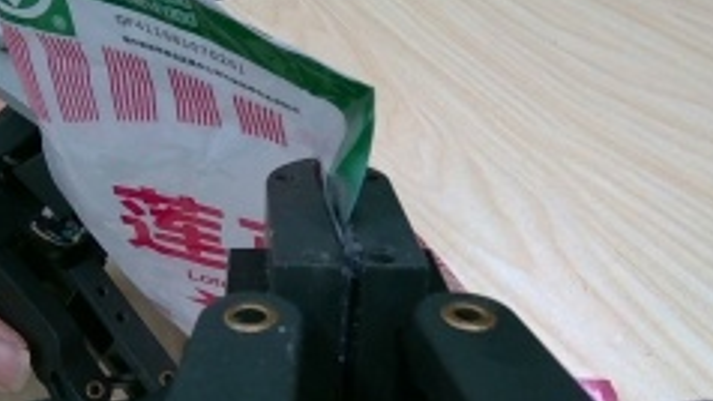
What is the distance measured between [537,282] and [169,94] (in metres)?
0.193

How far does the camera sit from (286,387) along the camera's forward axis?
61 millimetres

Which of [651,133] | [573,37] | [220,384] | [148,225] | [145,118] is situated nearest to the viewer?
[220,384]

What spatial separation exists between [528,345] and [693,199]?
255 mm

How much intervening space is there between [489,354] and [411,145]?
26.7cm

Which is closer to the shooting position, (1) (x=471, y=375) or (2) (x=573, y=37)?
(1) (x=471, y=375)

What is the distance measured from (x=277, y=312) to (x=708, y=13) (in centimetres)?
39.2

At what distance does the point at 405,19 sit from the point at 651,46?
13.7cm

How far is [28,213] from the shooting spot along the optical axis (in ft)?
0.589

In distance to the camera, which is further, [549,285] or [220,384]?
[549,285]

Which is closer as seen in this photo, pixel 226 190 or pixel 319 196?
pixel 319 196

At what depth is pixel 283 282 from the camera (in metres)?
0.079

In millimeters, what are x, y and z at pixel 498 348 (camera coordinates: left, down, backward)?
(-14, 15, -69)

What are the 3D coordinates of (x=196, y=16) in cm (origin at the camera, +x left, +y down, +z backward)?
(2.5, -2.9, -9.8)

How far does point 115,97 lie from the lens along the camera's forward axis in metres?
0.116

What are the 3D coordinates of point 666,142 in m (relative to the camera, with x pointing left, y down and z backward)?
(-0.140, -0.027, -0.318)

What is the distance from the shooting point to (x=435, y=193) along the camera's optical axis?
30.7 centimetres

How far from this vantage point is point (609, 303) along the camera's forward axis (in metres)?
0.261

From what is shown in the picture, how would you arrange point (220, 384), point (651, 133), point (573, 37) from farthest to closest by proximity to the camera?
1. point (573, 37)
2. point (651, 133)
3. point (220, 384)

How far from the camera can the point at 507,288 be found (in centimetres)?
26.7

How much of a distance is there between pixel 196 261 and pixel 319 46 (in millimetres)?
277

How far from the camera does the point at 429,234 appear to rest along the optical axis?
29.0 centimetres

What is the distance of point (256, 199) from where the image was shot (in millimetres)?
129
